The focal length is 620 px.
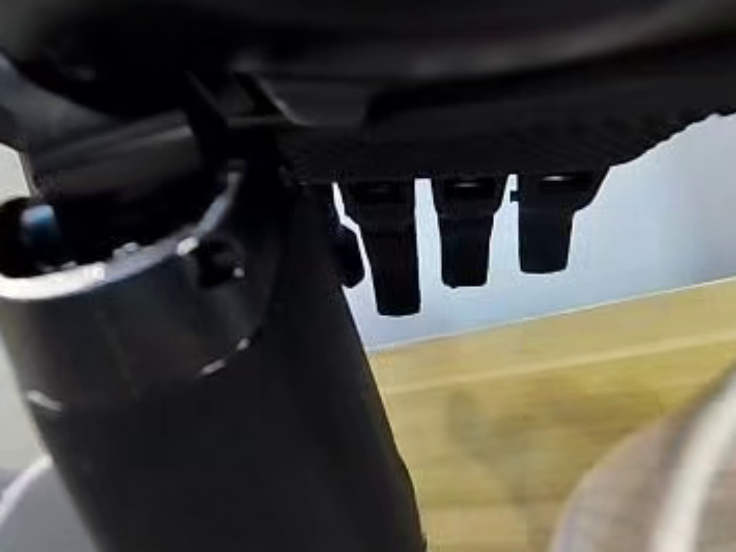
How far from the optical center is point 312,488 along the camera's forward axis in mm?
60

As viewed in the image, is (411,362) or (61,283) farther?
(411,362)

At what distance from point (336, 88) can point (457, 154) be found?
0.019 m

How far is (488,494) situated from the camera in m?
0.248

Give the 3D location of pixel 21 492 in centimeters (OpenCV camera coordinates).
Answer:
(-11.5, 7.3, 20.9)

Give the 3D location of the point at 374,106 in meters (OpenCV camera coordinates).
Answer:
(0.001, -0.015, 0.056)

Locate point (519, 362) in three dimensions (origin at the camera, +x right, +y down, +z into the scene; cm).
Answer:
(6.6, 3.7, 26.5)

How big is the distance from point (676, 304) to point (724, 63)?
0.218 metres

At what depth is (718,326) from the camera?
23.3 centimetres

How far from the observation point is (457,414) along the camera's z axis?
26.9 centimetres

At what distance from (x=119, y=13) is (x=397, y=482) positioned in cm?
5.3

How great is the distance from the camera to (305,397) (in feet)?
0.195

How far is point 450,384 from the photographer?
276 millimetres

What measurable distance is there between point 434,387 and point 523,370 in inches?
1.63

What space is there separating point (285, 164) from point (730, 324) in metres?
0.225

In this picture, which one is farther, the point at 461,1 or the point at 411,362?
the point at 411,362

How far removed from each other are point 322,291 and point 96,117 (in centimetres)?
2.5

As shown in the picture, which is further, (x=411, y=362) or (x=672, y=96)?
(x=411, y=362)

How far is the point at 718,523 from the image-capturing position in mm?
172

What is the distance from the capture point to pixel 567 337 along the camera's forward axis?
0.260 m

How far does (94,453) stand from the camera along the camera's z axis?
5.7cm
